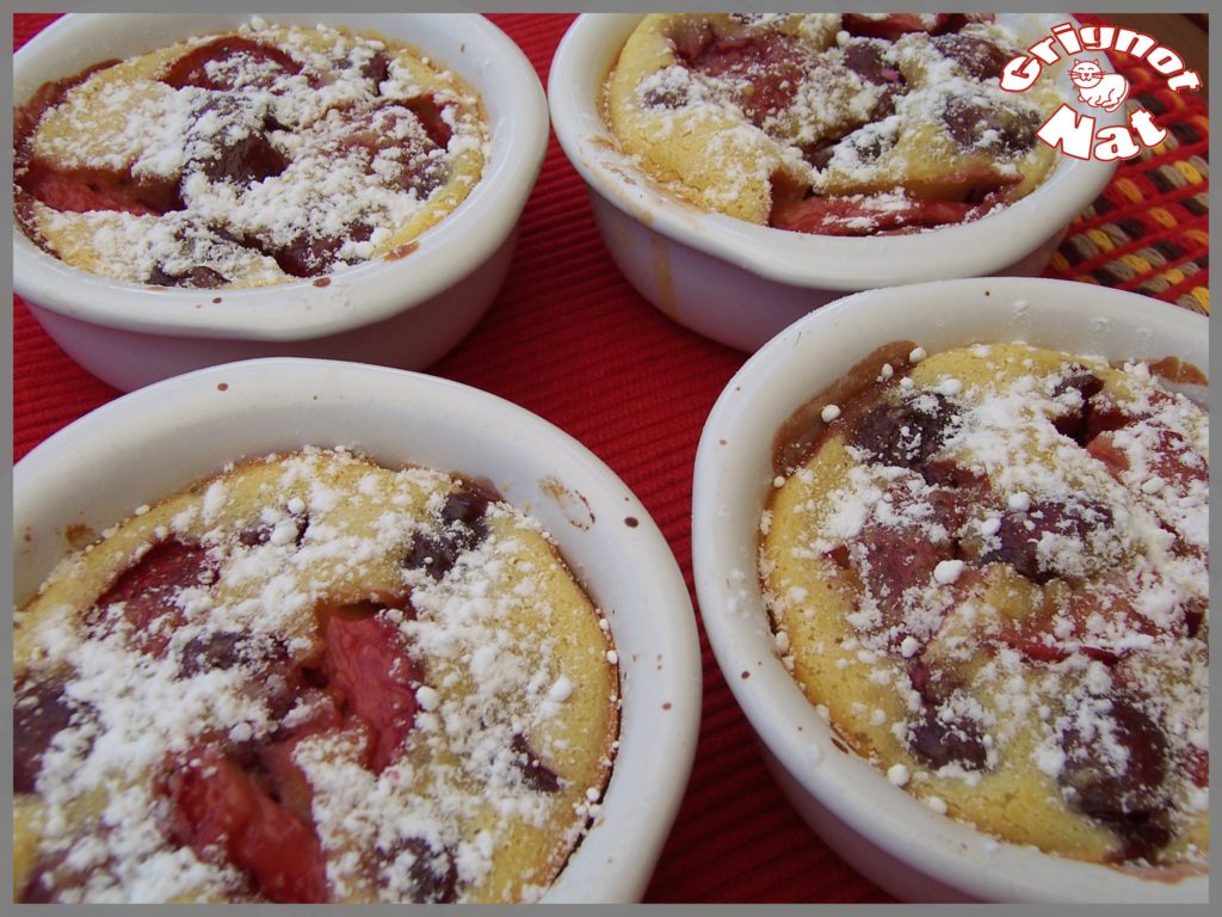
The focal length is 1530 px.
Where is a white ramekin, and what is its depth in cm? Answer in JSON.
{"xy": [429, 437], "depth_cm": 26.0}
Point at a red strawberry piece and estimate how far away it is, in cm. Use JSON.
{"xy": [247, 829], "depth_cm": 22.1}
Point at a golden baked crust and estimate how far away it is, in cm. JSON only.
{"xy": [307, 699], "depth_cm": 23.3}
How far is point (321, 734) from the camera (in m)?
0.229
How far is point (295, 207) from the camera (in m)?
0.295
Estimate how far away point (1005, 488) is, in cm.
25.2
